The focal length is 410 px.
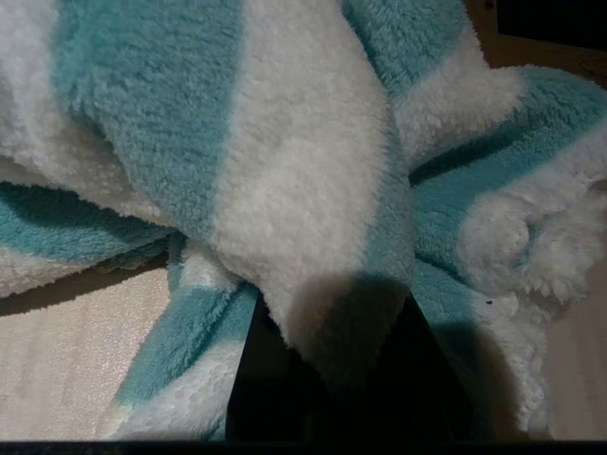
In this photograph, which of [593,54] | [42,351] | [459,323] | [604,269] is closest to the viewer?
[459,323]

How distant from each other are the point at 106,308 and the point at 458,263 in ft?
0.372

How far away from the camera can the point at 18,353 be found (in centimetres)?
12.8

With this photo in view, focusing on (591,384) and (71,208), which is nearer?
(71,208)

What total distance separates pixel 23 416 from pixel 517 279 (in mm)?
153

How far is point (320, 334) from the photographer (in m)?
0.077

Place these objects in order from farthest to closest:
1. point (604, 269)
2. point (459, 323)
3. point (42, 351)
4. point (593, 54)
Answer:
1. point (593, 54)
2. point (604, 269)
3. point (42, 351)
4. point (459, 323)

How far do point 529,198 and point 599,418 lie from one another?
0.081m

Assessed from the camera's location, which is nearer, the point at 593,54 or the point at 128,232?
the point at 128,232

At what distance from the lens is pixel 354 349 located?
0.077m

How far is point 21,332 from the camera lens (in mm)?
131

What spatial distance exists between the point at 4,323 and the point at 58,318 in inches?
0.69

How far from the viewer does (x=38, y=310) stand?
134 millimetres

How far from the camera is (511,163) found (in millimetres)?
120

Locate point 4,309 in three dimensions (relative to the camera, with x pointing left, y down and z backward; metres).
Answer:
(0.102, 0.028, -0.133)

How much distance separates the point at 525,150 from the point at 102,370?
0.484 ft

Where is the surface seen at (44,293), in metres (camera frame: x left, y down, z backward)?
(0.089, 0.023, -0.136)

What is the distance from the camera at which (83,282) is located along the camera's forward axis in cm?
13.8

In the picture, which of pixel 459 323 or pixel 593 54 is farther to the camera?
pixel 593 54

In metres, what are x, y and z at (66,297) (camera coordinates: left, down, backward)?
(0.081, 0.024, -0.136)

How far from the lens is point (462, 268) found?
113mm

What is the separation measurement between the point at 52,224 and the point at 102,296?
0.108 ft

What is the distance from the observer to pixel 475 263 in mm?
112
